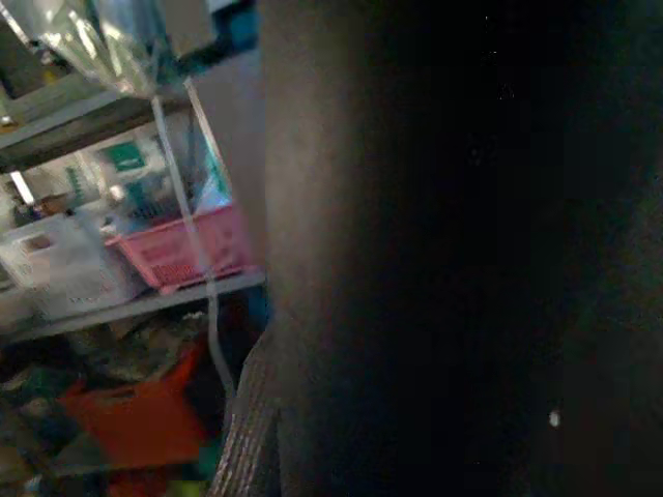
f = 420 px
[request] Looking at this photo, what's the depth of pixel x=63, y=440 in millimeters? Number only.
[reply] 1023
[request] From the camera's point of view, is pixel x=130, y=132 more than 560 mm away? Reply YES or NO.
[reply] YES
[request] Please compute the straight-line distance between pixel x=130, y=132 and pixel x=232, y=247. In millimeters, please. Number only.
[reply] 458
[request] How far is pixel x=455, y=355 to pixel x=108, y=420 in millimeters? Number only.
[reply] 980
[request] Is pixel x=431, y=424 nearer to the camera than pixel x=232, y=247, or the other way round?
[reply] pixel x=431, y=424
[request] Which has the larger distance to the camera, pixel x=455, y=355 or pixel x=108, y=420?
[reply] pixel x=108, y=420
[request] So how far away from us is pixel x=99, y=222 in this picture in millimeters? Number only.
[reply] 740
